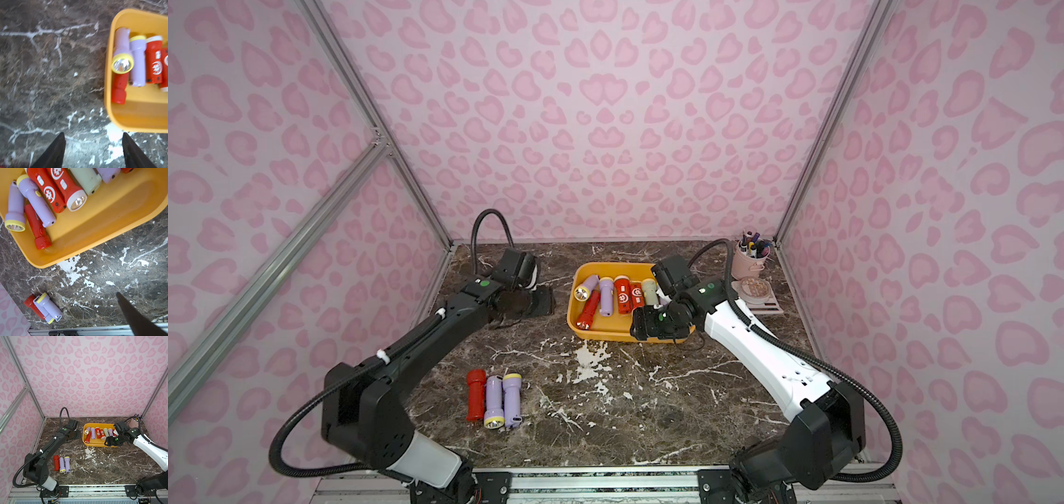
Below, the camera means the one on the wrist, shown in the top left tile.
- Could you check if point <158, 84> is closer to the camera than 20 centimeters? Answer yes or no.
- no
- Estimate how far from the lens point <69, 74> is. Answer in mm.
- 251 millimeters
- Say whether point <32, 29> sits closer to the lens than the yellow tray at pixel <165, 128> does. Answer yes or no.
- no
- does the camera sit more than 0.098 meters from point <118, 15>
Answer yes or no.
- yes
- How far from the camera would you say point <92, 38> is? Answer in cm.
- 26.0 centimeters
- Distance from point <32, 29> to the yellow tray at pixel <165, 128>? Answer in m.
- 0.386 meters
